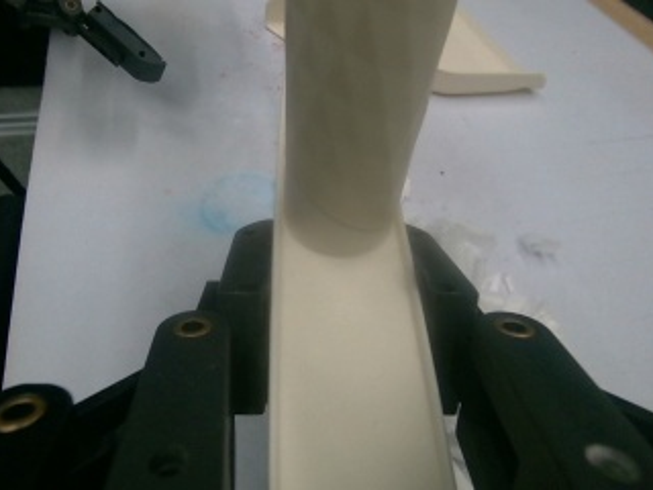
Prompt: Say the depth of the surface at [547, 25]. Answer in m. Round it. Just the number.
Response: 0.41

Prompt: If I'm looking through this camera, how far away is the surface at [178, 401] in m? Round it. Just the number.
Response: 0.06

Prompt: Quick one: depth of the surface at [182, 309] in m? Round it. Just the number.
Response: 0.18

